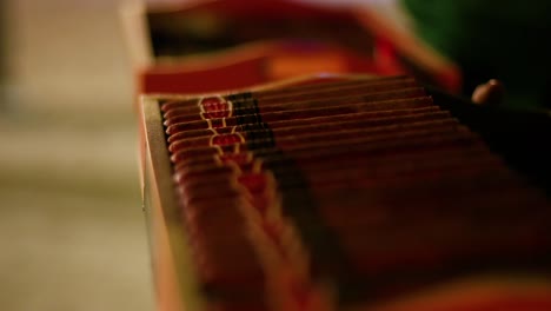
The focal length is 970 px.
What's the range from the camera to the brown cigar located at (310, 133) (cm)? 44.6 cm.
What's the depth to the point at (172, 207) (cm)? 40.3 cm.
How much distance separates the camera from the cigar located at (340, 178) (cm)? 41.6 cm.
